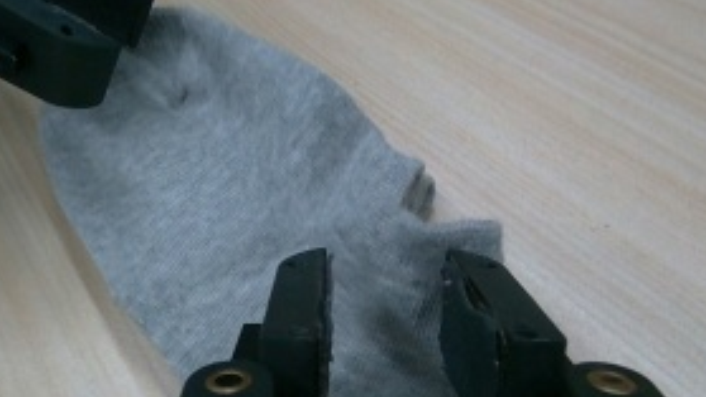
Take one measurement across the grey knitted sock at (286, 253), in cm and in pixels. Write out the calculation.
True span: about 7.8 cm
Edges: (174, 366), (391, 150)
Span in pixels = sqrt((391 - 174)^2 + (366 - 150)^2) = 306 px
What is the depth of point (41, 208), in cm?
17.9
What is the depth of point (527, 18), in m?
0.187
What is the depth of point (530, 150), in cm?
16.2
